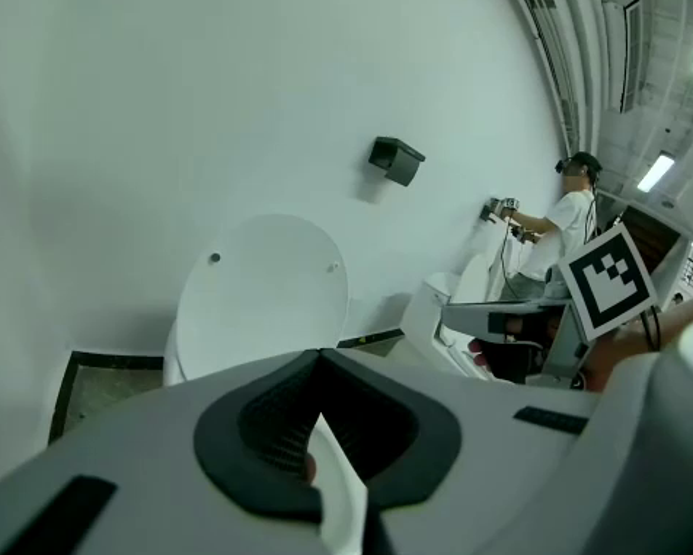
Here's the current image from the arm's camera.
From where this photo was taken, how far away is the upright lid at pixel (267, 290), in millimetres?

around 404 mm

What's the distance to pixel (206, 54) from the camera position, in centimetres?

around 28.6 cm

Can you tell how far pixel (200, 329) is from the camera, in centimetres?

around 33.9 cm

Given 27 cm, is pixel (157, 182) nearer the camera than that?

no

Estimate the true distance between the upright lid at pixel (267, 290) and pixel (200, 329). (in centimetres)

around 14.3 cm

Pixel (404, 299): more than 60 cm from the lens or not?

yes

